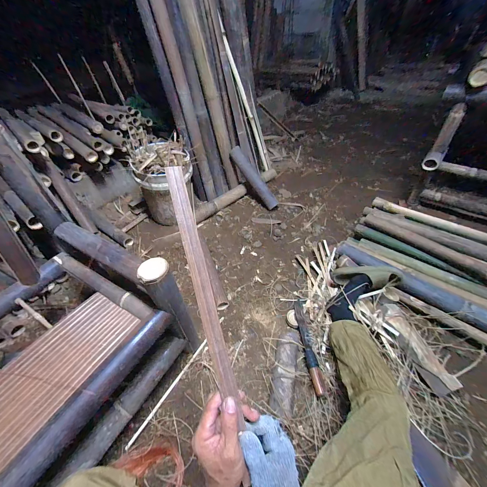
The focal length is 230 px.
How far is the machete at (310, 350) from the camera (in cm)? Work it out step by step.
Edge pixels: (295, 301), (322, 396)
Physical span: about 36.3 cm
Apparent span = sqrt((322 - 295)^2 + (396 - 301)^2) = 99 px
Depth = focal length * physical span / apparent span = 230 * 36.3 / 99 = 84.3 cm
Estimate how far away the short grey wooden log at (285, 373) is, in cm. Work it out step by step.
Edge pixels: (290, 329), (279, 416)
Physical span: about 29.6 cm
Apparent span = sqrt((290 - 279)^2 + (416 - 329)^2) = 88 px
Depth = focal length * physical span / apparent span = 230 * 29.6 / 88 = 77.4 cm
